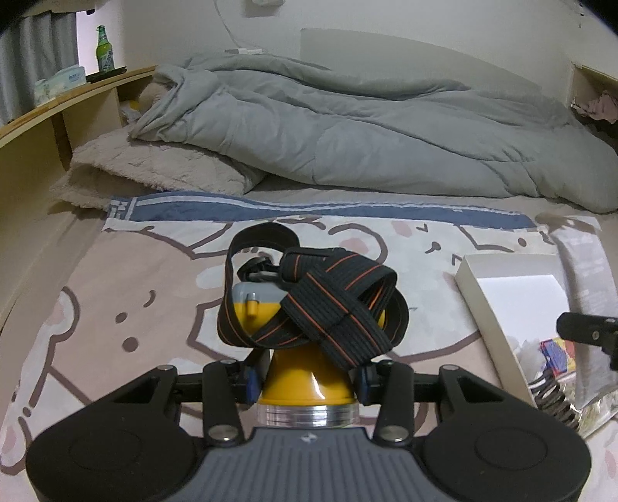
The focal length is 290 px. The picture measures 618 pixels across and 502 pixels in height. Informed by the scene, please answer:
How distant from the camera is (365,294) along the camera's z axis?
0.116 metres

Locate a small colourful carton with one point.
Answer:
(556, 351)

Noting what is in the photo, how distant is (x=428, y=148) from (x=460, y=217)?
0.692ft

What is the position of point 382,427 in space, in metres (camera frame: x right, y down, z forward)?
(0.019, 0.036, 0.064)

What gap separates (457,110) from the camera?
0.732m

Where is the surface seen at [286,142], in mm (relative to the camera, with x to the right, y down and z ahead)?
(-47, -298, 565)

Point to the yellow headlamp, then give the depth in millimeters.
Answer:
(304,370), 113 millimeters

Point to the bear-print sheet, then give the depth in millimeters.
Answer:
[115, 309], 354 millimeters

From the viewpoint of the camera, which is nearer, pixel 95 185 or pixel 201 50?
pixel 95 185

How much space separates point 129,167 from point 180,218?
16.6 centimetres

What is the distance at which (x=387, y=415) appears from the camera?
6.9 cm

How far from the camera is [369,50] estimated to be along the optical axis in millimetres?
815

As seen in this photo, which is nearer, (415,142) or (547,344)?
(547,344)

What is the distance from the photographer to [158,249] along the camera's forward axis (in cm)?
45.0

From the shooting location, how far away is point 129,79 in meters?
0.642

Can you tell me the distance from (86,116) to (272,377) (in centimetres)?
104.1

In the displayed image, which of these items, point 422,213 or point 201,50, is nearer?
point 422,213

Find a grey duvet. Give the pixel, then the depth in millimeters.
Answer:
(367, 135), 622 millimeters

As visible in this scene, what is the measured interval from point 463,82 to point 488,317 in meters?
1.109

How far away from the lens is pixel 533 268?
422 millimetres

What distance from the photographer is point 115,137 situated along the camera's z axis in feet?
1.534
